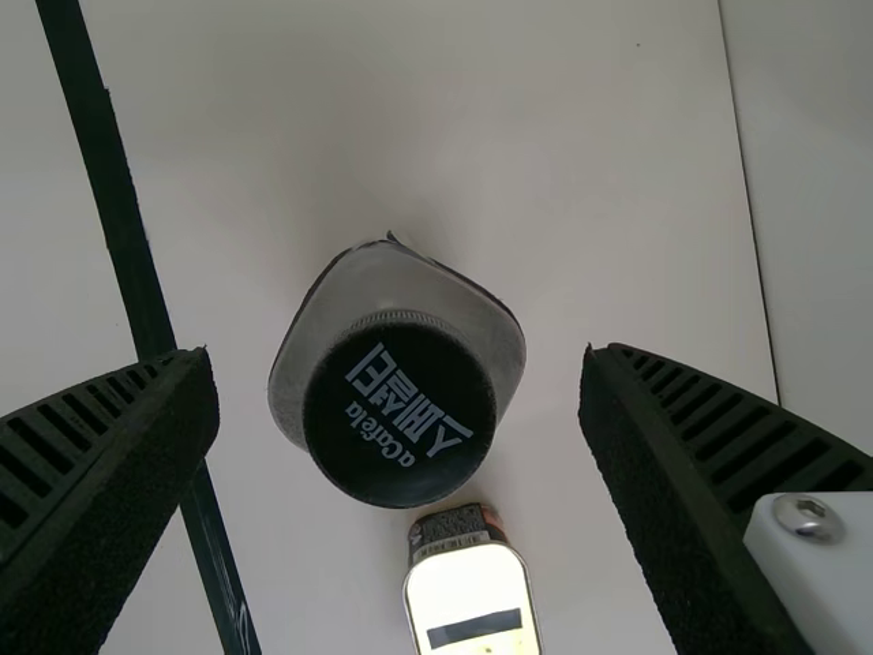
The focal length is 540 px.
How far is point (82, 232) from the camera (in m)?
0.253
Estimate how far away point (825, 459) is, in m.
0.074
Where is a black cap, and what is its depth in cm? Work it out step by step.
Pixel: (398, 403)
Opposite edges: (332, 481), (466, 346)
Span in the image = √((466 - 332)² + (481 - 346)²) = 190 px
True span ≈ 3.8 cm
Distance from the camera = focal length · true span / span in the image = 540 · 3.8 / 190 = 10.8 cm
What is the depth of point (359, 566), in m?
0.279
